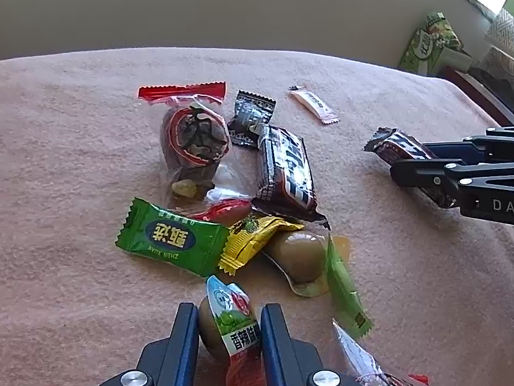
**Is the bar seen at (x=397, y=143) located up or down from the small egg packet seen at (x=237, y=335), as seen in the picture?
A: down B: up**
B

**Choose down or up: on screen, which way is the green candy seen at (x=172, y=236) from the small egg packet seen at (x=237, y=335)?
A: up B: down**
A

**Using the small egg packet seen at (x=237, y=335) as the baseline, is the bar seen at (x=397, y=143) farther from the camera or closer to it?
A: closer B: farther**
B

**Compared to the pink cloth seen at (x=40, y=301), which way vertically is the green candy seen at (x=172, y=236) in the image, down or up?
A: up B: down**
A

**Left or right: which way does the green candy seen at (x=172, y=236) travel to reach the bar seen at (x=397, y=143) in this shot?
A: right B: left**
A

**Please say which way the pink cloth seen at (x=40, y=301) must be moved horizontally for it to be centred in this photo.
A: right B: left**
A

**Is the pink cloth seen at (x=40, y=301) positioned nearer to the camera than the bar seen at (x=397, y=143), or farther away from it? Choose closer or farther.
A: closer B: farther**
A

